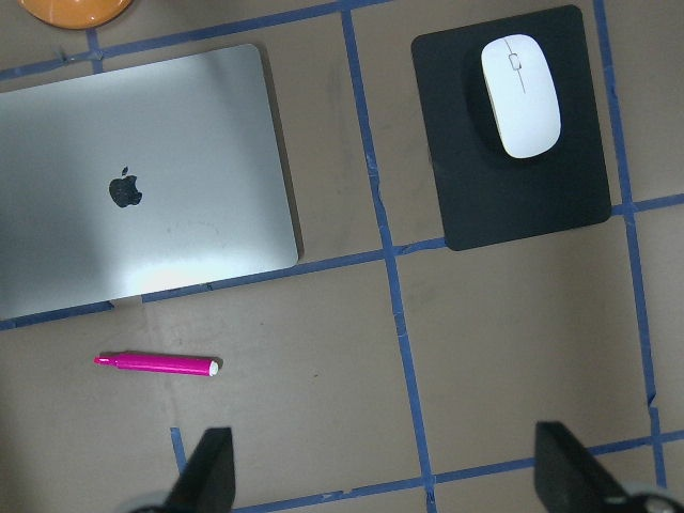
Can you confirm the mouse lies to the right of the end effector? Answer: yes
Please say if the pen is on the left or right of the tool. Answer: left
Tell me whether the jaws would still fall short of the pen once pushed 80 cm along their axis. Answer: no
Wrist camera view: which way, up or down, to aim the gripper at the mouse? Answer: up
